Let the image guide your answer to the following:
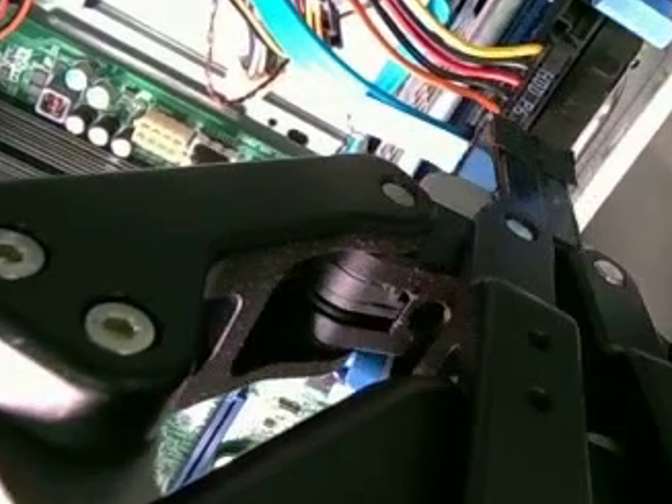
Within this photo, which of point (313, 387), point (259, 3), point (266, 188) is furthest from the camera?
point (313, 387)

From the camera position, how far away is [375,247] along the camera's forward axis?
10.8cm

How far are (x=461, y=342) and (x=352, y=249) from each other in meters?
0.02

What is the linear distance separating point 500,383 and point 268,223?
1.26 inches

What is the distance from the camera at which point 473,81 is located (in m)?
0.17

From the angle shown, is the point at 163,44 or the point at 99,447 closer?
the point at 99,447

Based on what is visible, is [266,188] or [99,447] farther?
[266,188]

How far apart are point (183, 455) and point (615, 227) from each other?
0.793 feet

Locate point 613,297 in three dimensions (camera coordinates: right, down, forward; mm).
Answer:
(41, 7, 117)

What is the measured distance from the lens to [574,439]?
0.258ft

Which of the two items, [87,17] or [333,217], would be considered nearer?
[333,217]

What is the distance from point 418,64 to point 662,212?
14.2 cm

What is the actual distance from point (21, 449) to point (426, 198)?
0.07 meters

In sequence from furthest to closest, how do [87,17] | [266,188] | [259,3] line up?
[87,17] → [259,3] → [266,188]

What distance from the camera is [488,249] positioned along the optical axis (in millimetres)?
117

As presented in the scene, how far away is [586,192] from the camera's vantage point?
0.18 meters

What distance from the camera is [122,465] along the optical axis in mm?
76

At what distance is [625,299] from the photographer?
0.12 metres

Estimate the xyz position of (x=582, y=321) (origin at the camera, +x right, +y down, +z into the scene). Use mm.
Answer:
(35, 10, 112)

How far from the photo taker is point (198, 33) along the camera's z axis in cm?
32.2

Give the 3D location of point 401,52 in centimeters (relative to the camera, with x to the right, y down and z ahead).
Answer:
(1.4, -4.1, 16.8)

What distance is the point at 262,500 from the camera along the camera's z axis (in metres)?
0.07
